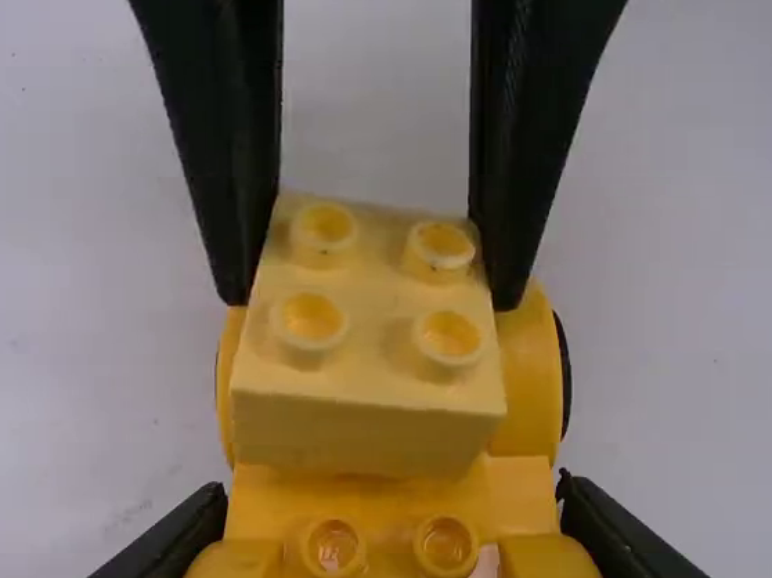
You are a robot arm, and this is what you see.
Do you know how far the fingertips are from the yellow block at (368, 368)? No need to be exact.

The straight-line distance between the gripper tips and the yellow block at (368, 368) is 0.04 meters.

